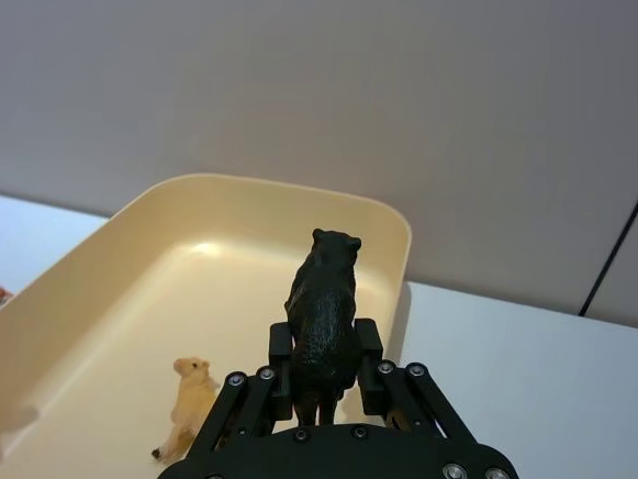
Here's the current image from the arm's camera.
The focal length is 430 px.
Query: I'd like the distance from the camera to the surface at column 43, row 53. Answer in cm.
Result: 38.8 centimetres.
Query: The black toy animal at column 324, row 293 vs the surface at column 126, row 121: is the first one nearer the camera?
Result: yes
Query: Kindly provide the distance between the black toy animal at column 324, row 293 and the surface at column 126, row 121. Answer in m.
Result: Around 0.334 metres.
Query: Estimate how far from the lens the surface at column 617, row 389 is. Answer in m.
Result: Its depth is about 0.325 metres.
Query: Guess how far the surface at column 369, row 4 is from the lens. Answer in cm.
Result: 28.1 centimetres from the camera.
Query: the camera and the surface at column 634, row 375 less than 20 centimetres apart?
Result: no
